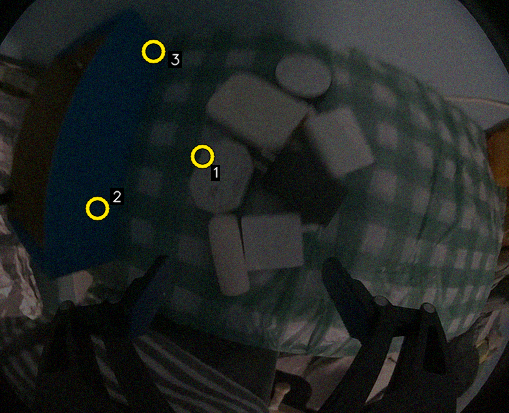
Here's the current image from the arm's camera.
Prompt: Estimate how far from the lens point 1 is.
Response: 177 millimetres.

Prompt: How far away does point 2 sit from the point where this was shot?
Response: 173 millimetres.

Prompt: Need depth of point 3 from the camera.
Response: 174 millimetres.

